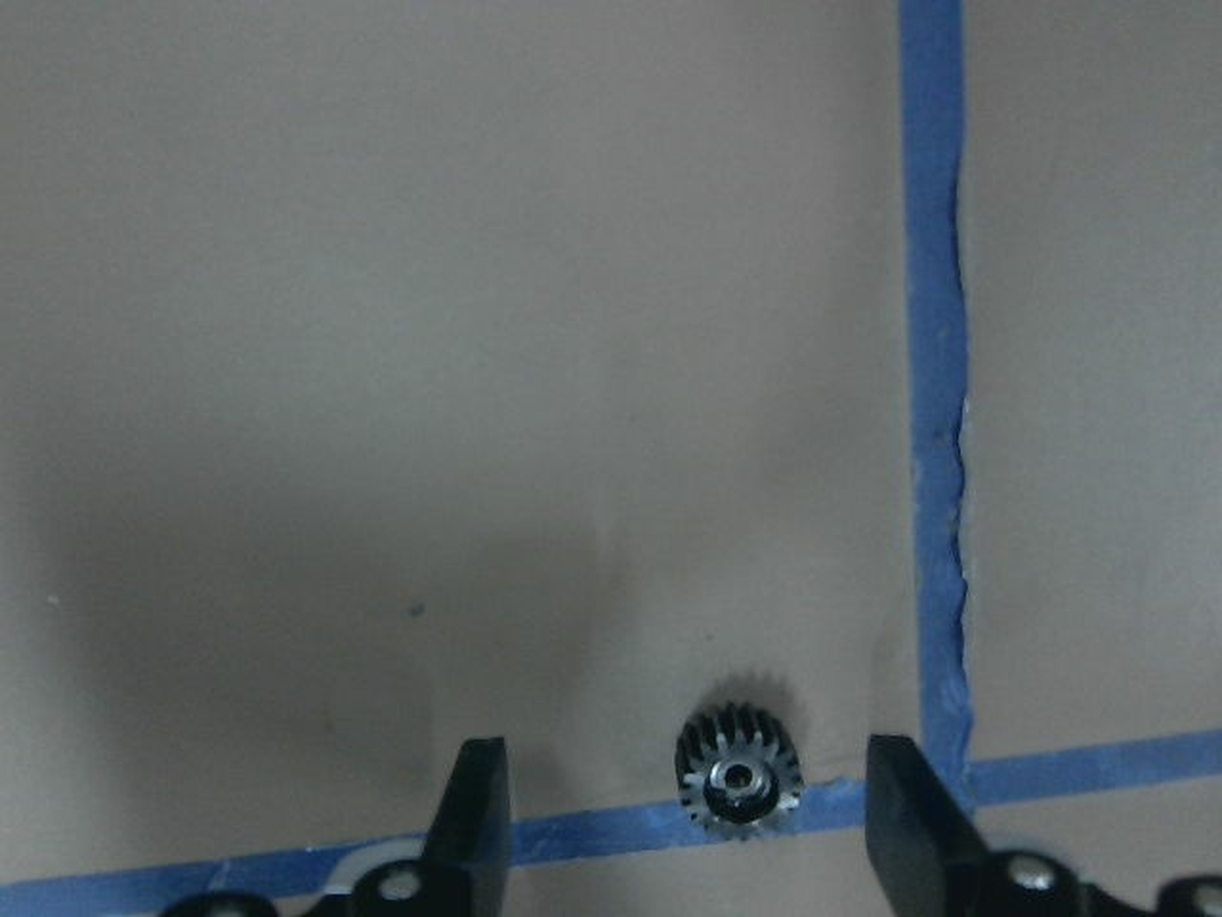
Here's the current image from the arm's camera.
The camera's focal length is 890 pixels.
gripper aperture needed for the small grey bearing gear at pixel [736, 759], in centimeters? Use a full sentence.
The small grey bearing gear at pixel [736, 759] has a width of 2.1 centimeters.
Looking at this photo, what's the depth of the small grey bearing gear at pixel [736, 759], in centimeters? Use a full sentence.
From where the picture was taken, the small grey bearing gear at pixel [736, 759] is about 15.6 centimeters away.
